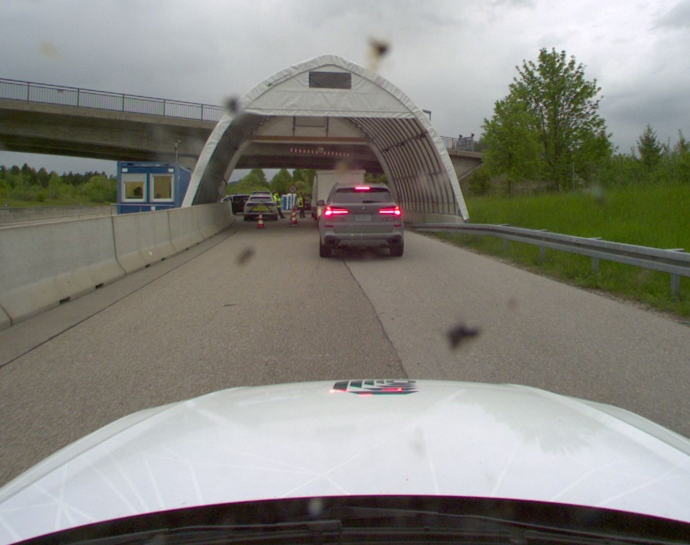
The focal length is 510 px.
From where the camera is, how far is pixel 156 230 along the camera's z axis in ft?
40.2

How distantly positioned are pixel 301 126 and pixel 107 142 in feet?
44.7

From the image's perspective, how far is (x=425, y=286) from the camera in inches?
321

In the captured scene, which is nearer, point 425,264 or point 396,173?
point 425,264

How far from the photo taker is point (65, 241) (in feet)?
26.3

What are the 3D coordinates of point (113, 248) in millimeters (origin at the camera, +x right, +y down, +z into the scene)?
(-4318, -483, 9740)

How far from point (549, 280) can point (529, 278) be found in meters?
0.38

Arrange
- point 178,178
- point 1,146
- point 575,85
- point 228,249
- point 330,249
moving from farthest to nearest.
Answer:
point 1,146, point 575,85, point 178,178, point 228,249, point 330,249

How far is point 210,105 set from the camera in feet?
112

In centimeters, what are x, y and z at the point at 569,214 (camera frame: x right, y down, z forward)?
(628, -159, 1380)

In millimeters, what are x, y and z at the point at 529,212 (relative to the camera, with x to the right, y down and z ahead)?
(5796, -1872, 15477)

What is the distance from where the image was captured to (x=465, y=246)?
46.4ft

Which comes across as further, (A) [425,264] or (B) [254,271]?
(A) [425,264]

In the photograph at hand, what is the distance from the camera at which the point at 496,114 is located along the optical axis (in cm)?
2856

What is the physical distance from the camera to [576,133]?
1398 inches

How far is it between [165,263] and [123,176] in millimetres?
11654

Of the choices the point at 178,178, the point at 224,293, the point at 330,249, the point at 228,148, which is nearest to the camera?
the point at 224,293

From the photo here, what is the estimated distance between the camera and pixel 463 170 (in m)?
50.1

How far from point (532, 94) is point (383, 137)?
42.9 feet

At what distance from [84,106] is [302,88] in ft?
60.6

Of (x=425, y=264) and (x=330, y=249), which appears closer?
(x=425, y=264)

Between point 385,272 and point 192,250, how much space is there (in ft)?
22.3

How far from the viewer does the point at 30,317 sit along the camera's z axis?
22.2 ft
